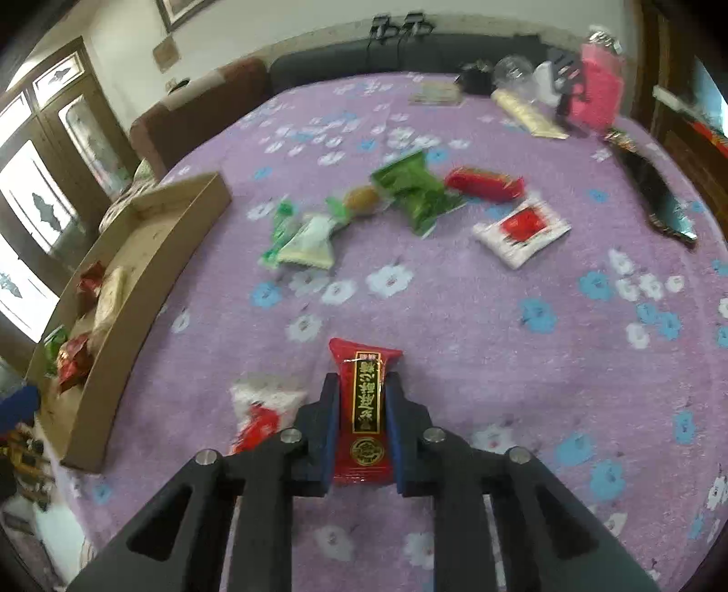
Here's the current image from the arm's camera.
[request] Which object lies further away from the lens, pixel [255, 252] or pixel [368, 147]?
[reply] Pixel [368, 147] sits farther back.
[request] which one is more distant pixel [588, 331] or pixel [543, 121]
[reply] Pixel [543, 121] is more distant.
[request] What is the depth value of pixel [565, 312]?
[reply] Roughly 0.129 m from the viewpoint.
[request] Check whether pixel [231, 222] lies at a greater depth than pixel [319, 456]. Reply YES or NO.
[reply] YES
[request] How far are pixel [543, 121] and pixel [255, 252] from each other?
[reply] 0.373 m or so.
